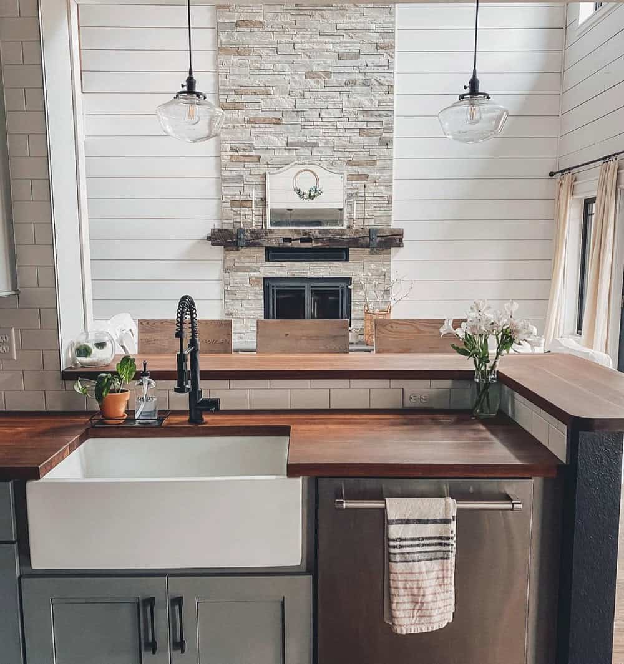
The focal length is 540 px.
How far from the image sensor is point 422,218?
240 inches

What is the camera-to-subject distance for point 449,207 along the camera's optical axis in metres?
6.07

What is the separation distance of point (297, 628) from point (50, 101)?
1.78 m

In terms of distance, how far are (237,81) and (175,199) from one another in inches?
56.5

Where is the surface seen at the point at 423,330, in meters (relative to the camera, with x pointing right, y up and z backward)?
(0.56, 0.01, -2.75)

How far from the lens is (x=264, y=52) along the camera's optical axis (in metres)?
5.82

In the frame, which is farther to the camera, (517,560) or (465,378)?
(465,378)

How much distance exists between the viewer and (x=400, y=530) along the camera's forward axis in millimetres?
1376

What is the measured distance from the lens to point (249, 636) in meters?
1.43

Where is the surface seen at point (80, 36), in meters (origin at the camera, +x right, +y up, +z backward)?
(-2.46, 3.15, -5.77)

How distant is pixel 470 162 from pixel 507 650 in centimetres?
545

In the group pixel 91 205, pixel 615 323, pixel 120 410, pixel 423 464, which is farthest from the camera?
pixel 91 205

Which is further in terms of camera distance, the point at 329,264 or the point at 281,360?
the point at 329,264

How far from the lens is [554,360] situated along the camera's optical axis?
206cm

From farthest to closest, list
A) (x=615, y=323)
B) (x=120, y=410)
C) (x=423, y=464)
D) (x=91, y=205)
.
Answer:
(x=91, y=205)
(x=615, y=323)
(x=120, y=410)
(x=423, y=464)

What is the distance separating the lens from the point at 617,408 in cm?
140

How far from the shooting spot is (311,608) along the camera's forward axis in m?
1.43

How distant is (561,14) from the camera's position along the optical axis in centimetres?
583

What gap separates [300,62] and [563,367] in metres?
5.08

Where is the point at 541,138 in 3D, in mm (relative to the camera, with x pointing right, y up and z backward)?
(2529, 2135, -5969)

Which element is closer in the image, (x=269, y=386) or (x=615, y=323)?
(x=269, y=386)

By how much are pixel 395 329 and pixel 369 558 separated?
59.1 inches

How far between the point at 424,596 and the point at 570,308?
525 centimetres
